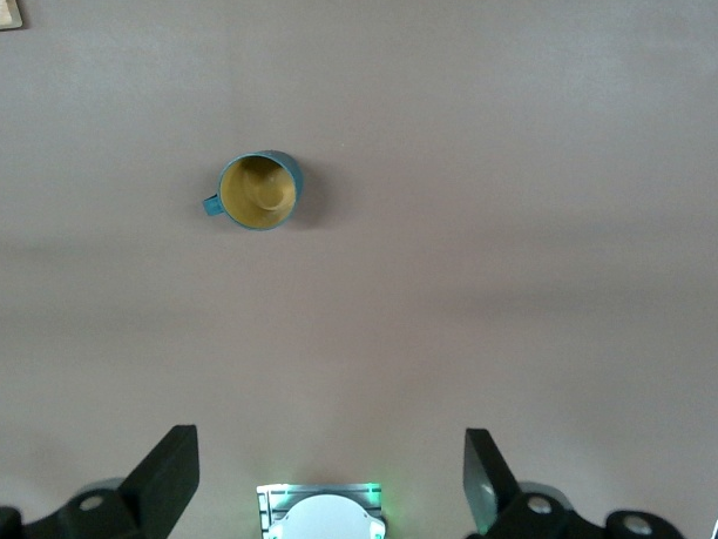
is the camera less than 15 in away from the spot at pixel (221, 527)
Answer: no
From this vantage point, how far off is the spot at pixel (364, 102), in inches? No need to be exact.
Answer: 21 in
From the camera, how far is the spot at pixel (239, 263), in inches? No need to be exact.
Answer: 24 in
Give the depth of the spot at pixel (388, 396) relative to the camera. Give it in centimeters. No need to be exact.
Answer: 67 cm
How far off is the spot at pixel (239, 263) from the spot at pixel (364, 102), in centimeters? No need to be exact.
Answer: 26 cm
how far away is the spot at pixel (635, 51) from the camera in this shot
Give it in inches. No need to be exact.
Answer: 21 in
